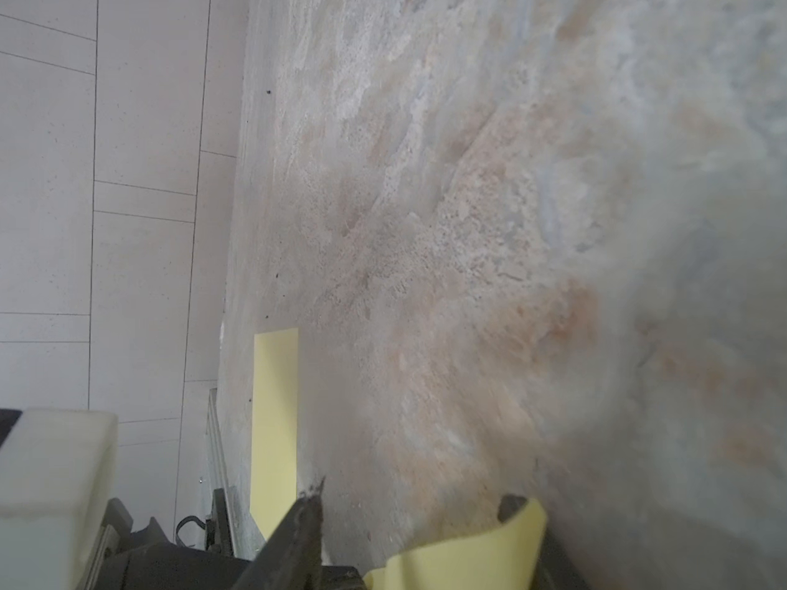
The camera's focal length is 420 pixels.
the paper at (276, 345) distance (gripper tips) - 0.248 m
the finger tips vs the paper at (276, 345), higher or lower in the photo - lower
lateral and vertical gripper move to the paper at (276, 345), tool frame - left by 0.104 m, down by 0.100 m
